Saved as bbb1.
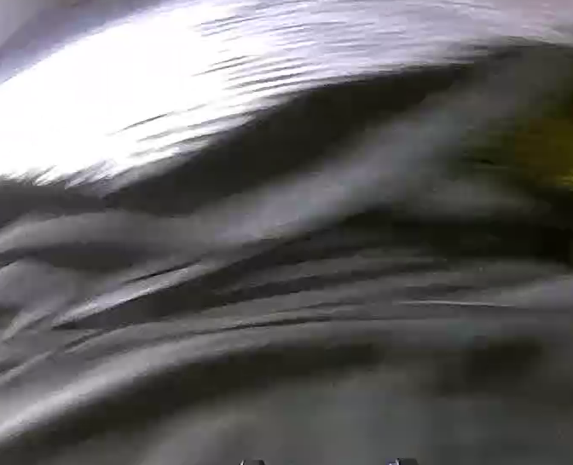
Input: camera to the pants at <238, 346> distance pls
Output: approximately 0.245 m
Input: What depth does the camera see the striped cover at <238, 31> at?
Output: approximately 0.632 m
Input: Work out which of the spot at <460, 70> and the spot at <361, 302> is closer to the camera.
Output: the spot at <361, 302>
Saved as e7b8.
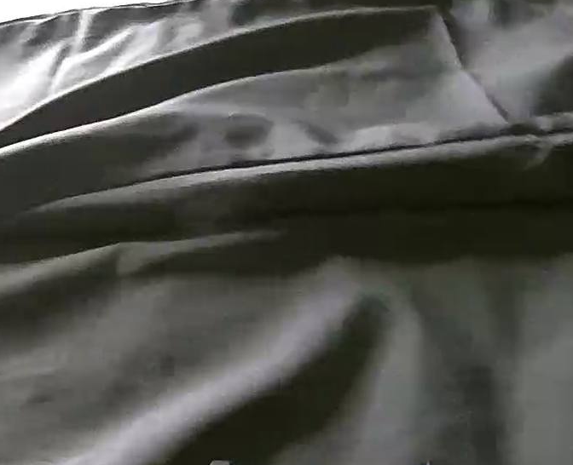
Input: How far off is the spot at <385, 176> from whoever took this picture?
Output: approximately 0.197 m
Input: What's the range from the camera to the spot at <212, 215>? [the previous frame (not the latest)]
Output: approximately 0.330 m
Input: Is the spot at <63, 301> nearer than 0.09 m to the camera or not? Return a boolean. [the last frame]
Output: false
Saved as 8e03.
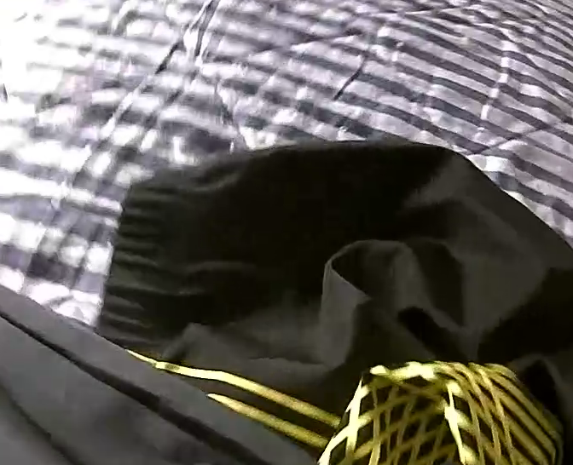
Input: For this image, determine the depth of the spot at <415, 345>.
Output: approximately 0.160 m
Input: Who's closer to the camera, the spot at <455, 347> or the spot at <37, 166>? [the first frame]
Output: the spot at <455, 347>
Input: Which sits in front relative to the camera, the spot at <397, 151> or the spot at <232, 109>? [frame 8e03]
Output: the spot at <397, 151>
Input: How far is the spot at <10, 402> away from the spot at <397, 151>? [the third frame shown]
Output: approximately 0.172 m
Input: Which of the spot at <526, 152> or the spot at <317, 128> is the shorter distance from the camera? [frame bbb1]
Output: the spot at <526, 152>
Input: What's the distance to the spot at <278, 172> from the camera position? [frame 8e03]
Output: approximately 0.204 m
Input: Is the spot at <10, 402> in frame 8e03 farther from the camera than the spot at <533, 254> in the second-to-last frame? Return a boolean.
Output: false
